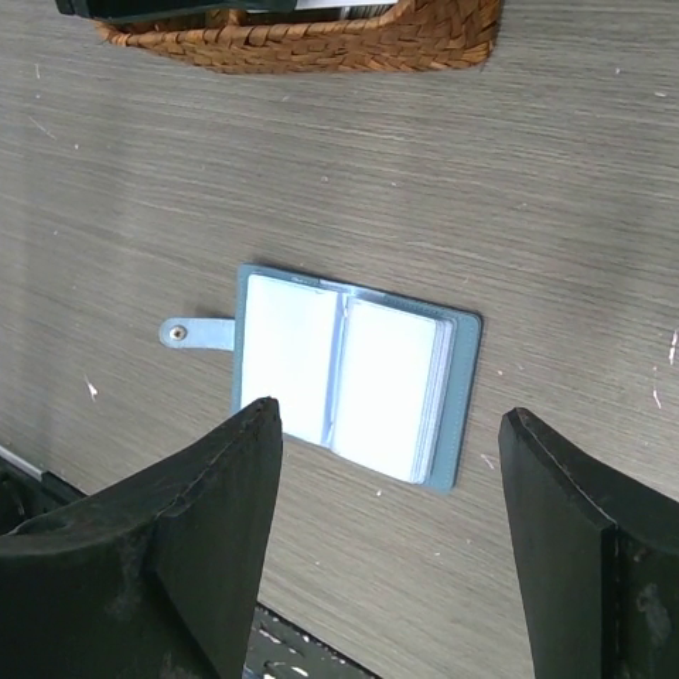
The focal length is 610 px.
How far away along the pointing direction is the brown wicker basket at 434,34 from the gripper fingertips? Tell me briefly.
The axial distance from the jaws to the brown wicker basket at 434,34 is 0.183 m.

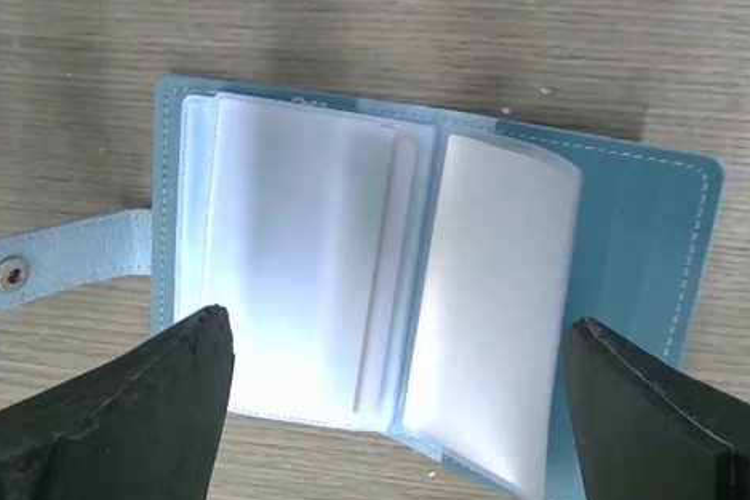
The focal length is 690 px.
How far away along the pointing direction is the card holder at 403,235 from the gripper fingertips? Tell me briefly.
The axial distance from the jaws to the card holder at 403,235 is 0.048 m.

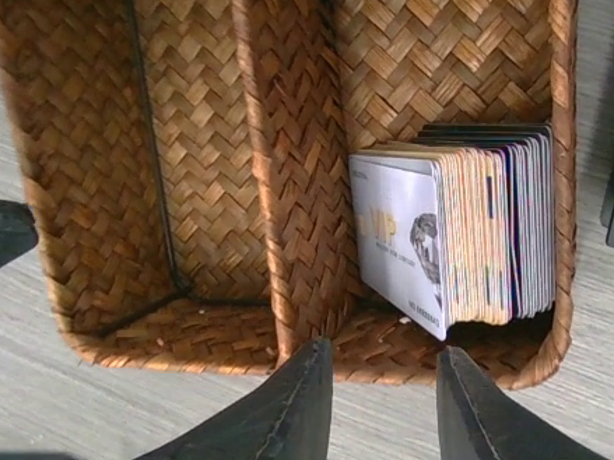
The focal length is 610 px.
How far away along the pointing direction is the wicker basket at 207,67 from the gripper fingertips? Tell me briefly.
The axial distance from the jaws to the wicker basket at 207,67 is 0.164 m.

